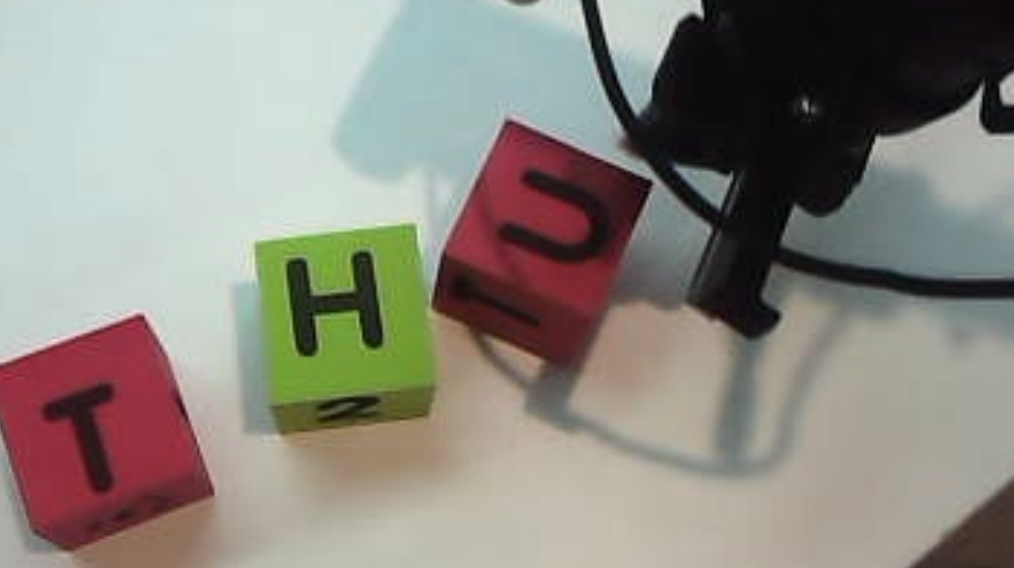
Suppose a gust pushed the lime green block at 349,352 leftward in the camera's view. Would that bring it nearer to the red block at 105,459 side to side?
Yes
If a tool sweeps the red block at 105,459 leftward in the camera image, does the red block at 105,459 get closer to the lime green block at 349,352?
No
